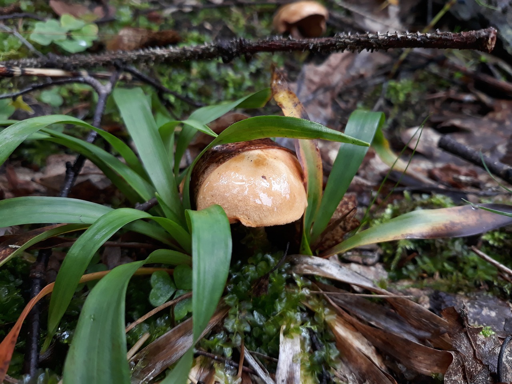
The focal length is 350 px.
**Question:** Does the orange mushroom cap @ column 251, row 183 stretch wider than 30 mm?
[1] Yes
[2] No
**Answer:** [1] Yes

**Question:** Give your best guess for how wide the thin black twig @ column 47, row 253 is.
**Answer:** 5 mm.

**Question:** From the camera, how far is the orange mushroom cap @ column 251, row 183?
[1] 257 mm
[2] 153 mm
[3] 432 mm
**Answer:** [2] 153 mm

